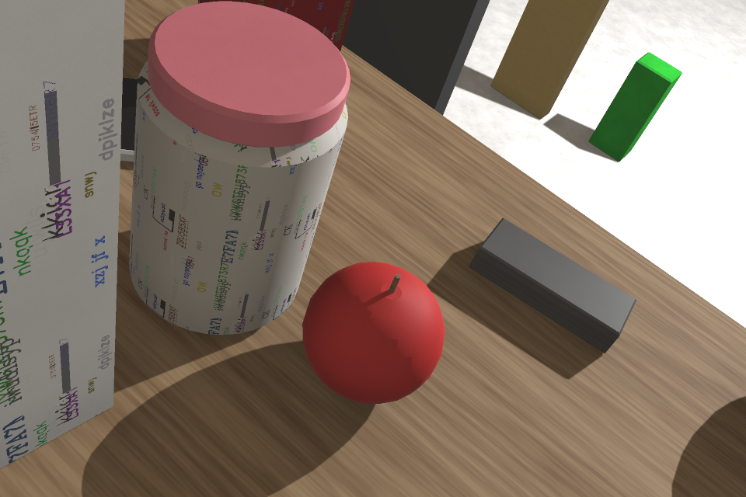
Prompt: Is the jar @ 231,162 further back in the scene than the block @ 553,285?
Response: Nope

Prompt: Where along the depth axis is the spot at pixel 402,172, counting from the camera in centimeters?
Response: 47.4 centimetres

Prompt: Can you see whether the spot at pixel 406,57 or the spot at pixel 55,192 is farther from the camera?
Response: The spot at pixel 406,57

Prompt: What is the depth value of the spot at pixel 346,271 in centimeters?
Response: 33.4 centimetres

